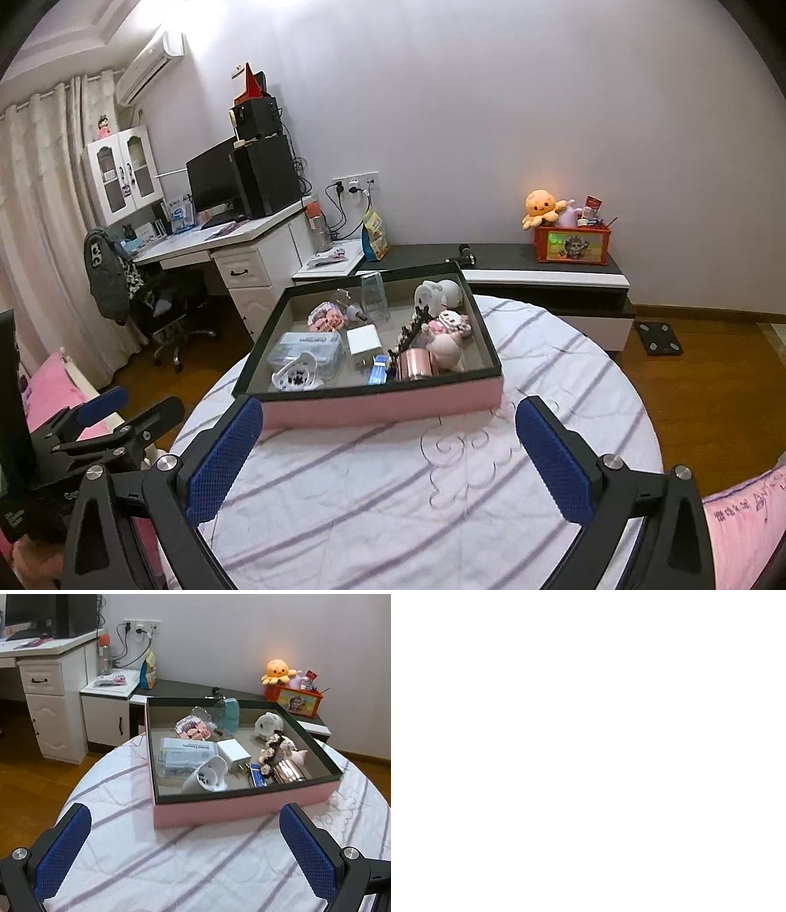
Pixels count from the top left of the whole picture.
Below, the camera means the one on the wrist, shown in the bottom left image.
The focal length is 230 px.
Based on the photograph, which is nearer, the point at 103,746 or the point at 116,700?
the point at 116,700

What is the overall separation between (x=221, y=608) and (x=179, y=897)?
139.9 cm

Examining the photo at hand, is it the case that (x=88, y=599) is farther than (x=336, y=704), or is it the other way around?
(x=336, y=704)

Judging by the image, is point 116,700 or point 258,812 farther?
point 116,700

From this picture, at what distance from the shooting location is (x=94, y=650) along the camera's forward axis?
117.6cm

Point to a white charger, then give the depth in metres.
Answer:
[233,751], 0.360 metres

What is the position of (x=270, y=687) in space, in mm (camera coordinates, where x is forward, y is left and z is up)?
(1312, -464, 394)

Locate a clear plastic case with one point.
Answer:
[186, 756]

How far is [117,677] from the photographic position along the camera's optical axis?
1.277 metres

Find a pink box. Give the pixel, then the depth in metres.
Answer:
(240,810), 0.276 metres

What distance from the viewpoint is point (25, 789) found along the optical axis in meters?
1.048

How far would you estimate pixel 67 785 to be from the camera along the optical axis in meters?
1.158

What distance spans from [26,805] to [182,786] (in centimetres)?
113.6

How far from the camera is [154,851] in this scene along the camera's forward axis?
236 mm

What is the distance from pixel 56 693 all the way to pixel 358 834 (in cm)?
127.2

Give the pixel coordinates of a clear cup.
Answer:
(227, 714)

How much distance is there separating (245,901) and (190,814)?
4.69 inches

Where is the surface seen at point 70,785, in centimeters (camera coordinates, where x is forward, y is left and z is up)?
(116.3, 71.3, -19.4)

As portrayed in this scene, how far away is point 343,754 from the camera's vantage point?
1.695m

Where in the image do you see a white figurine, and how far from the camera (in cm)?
(266,724), 41.6 cm

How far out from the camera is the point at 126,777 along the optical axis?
31.9cm

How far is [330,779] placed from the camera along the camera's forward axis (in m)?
0.294

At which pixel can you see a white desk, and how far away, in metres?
(40, 651), 0.838 metres
